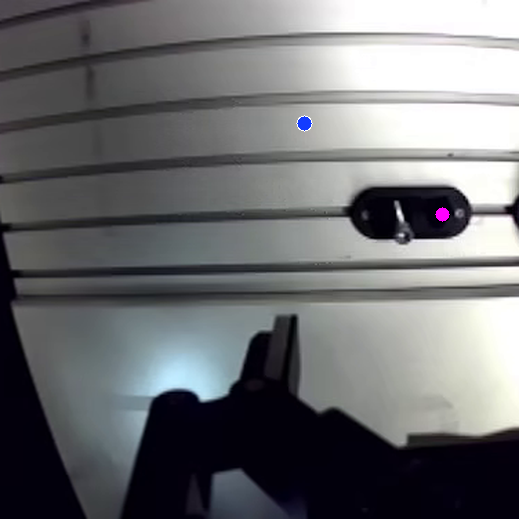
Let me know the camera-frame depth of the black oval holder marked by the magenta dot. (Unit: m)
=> Approx. 0.442 metres
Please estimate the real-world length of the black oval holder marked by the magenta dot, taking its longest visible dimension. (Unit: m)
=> Approx. 0.109 metres
